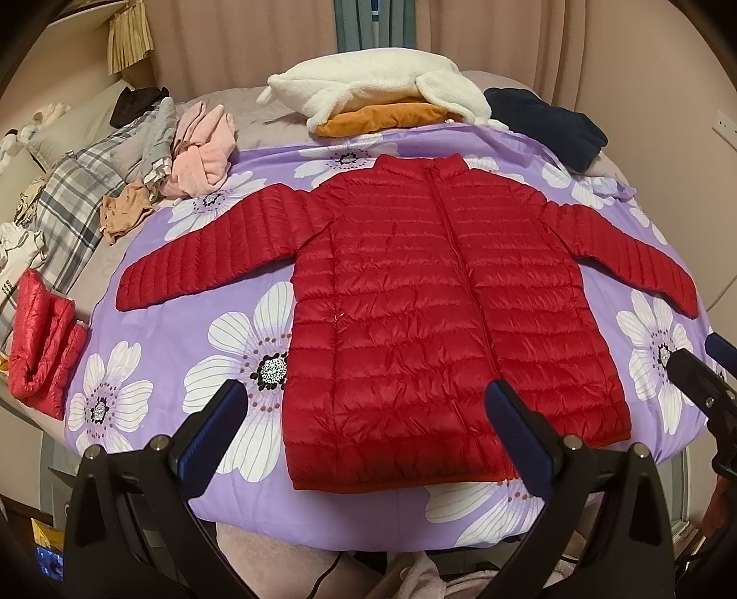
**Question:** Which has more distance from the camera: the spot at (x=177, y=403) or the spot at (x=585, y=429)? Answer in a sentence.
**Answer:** It's the spot at (x=177, y=403).

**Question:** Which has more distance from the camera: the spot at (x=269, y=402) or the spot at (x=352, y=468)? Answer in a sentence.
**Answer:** It's the spot at (x=269, y=402).

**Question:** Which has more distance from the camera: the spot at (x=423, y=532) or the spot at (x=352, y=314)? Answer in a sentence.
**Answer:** It's the spot at (x=352, y=314).

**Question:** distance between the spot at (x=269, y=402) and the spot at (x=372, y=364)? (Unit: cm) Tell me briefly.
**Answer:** Approximately 11.1 centimetres.

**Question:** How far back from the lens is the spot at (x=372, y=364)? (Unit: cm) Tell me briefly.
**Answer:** About 26.0 centimetres from the camera.

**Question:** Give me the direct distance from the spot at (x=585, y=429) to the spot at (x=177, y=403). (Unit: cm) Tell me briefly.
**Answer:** Just about 43.6 centimetres.

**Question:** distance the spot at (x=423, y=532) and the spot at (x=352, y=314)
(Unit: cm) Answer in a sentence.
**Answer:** It comes to 22.9 centimetres.

